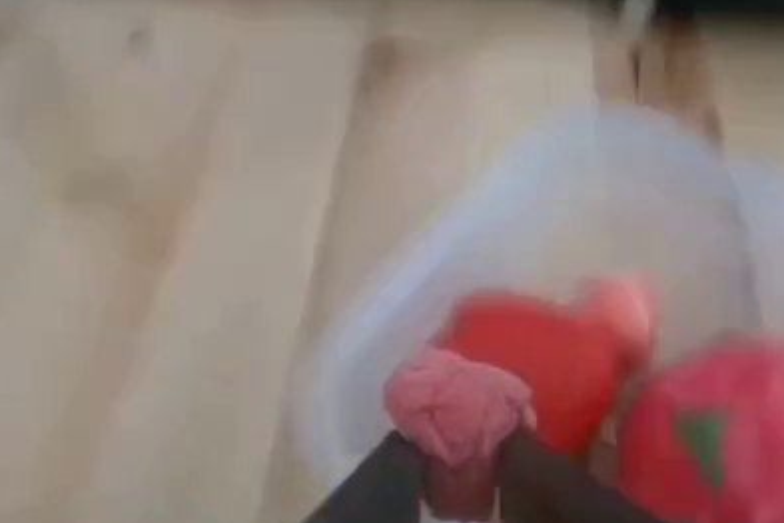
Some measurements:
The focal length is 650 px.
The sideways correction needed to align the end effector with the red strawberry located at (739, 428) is 0.054 meters to the right.
